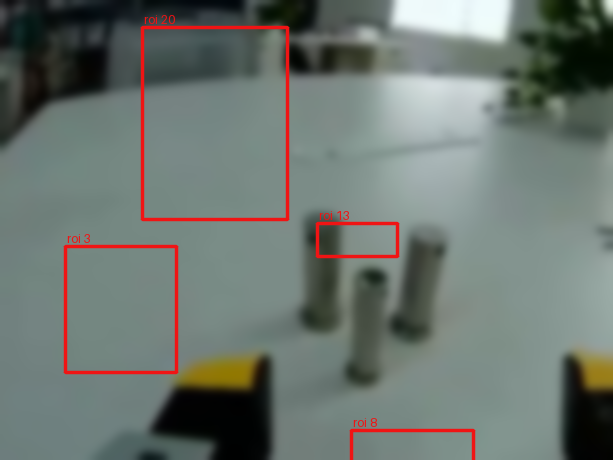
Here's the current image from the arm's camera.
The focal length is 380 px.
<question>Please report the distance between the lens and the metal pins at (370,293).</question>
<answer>14.5 centimetres</answer>
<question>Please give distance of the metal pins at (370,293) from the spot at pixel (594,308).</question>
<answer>18.3 centimetres</answer>
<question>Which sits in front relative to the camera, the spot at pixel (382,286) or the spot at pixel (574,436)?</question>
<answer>The spot at pixel (574,436)</answer>
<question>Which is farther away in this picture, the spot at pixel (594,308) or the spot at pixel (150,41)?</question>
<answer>The spot at pixel (150,41)</answer>
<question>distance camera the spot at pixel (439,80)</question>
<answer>105.0 centimetres</answer>
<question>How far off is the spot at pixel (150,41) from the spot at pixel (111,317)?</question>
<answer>86.0 centimetres</answer>
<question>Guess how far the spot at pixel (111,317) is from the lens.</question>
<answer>20.7 centimetres</answer>
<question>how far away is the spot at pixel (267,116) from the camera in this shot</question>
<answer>58.1 centimetres</answer>
